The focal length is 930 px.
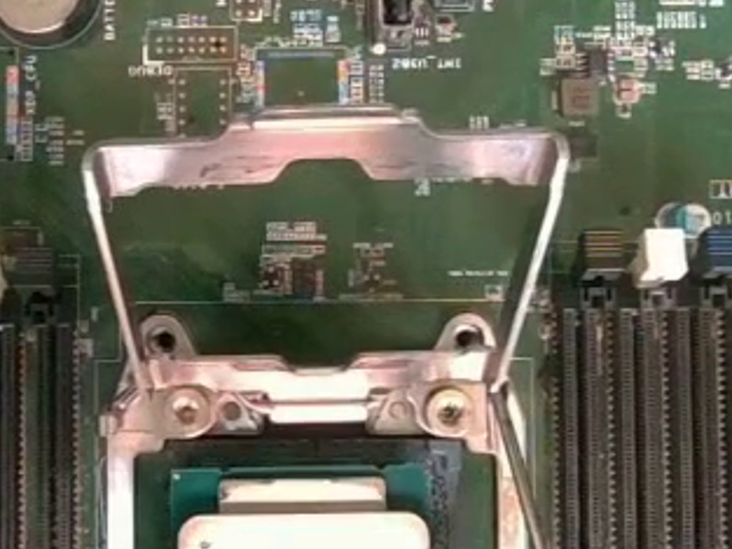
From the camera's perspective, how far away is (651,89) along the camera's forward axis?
178mm

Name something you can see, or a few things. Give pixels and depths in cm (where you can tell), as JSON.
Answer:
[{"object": "cpu cover", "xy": [330, 153], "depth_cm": 17.1}, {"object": "thin wire locking lever", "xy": [532, 538]}]

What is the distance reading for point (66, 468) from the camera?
0.537 ft

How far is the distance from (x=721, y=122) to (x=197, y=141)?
97mm

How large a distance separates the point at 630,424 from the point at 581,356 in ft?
0.048

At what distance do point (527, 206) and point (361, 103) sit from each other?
36 mm

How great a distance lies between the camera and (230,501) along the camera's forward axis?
15.9cm

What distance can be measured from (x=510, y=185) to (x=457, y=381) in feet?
0.124

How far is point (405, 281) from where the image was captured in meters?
0.173

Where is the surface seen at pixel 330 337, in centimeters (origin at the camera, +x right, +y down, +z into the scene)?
(-0.7, 1.1, 17.1)

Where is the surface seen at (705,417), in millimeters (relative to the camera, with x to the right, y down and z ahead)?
(60, 25, 173)

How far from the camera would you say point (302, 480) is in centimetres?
16.2

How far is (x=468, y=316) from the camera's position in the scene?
17.3 centimetres

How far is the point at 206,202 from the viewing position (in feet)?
0.556

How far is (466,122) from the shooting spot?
175 mm
